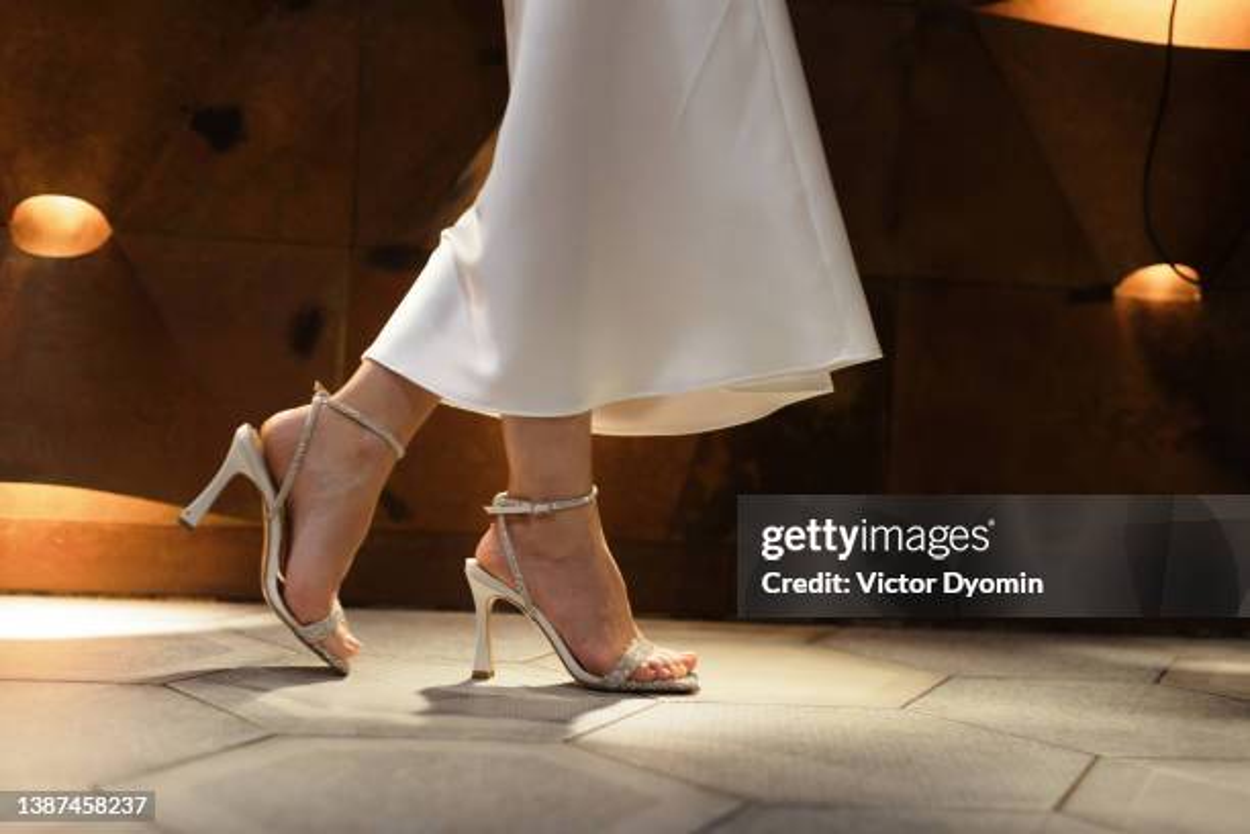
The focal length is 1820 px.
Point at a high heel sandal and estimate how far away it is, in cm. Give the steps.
Pixel: (276, 514)
Opposite edges: (313, 383), (321, 659)
Span in pixels = √((321 - 313)² + (659 - 383)²) = 276 px
Physical span ≈ 21.0 cm
Depth = focal length · physical span / span in pixels = 1820 · 21.0 / 276 = 138.5 cm
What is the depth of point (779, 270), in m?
1.364
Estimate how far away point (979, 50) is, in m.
1.845
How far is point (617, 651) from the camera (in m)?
1.368
